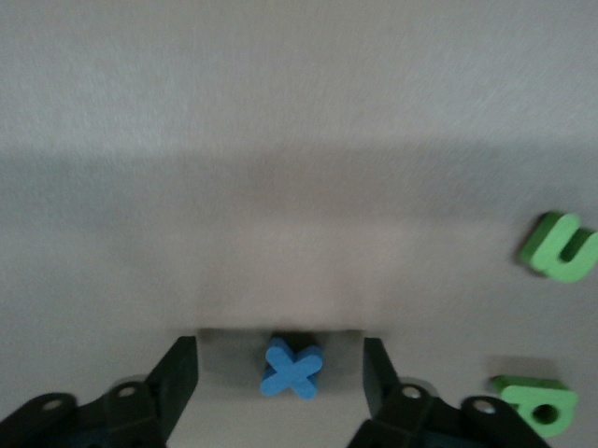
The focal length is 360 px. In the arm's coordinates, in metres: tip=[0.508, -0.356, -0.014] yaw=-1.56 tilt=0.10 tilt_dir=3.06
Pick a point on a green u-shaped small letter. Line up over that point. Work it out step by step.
Green u-shaped small letter: at (562, 251)
Going straight down, the gripper lands at: (279, 364)
Error right in the image: about 0.117 m
Error up in the image: about 0.053 m
Image right, in the arm's axes = (cos(yaw), sin(yaw)) = (cos(-1.56), sin(-1.56)) = (0.011, -1.000)
Image up, in the arm's axes = (-sin(yaw), cos(yaw)) = (1.000, 0.011)
Move = error right * image right + error up * image up = 0.117 * (0.011, -1.000) + 0.053 * (1.000, 0.011) = (0.054, -0.116) m
New position = tip + move = (0.508, -0.356) + (0.054, -0.116) = (0.562, -0.472) m
Distance to move = sqrt(0.054^2 + (-0.116)^2) = 0.128 m
Lined up before moving (within 0.02 m)? 0.128 >= 0.02, so no
